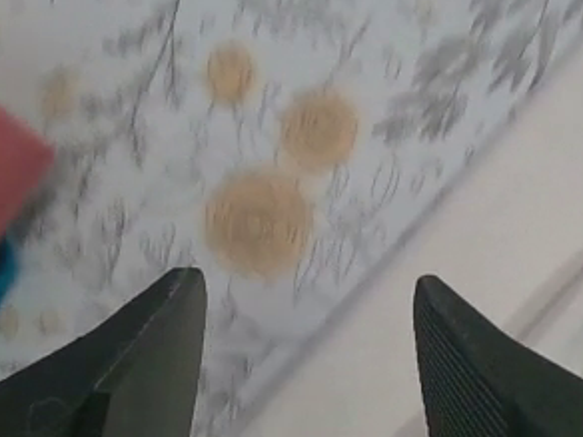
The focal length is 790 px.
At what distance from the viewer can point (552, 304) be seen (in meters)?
0.272

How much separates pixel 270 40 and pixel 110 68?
0.062 metres

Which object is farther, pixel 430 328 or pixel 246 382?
pixel 246 382

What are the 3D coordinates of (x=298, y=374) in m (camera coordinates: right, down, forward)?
(0.003, 0.056, 0.287)

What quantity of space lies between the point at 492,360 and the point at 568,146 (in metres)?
0.188

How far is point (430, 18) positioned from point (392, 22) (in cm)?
1.3

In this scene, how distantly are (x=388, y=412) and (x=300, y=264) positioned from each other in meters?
0.062

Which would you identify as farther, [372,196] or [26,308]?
[26,308]

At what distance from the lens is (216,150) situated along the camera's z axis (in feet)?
0.948

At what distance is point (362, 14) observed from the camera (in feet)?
0.914

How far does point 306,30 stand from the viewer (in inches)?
11.10

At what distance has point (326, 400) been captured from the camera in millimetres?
286

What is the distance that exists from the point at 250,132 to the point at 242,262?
4.8cm

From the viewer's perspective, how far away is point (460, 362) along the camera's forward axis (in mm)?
100

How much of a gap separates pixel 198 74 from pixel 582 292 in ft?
0.517

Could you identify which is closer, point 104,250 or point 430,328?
point 430,328

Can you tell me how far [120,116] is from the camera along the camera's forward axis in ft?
0.964

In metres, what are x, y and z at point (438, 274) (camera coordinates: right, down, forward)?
(0.052, 0.020, 0.278)

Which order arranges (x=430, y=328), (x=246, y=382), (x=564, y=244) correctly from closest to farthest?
(x=430, y=328) → (x=564, y=244) → (x=246, y=382)

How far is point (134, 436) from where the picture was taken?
0.316 feet

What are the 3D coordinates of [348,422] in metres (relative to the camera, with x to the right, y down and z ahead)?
(0.021, 0.073, 0.285)

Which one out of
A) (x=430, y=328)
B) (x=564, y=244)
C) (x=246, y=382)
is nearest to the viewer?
(x=430, y=328)

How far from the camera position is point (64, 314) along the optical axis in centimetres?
30.0
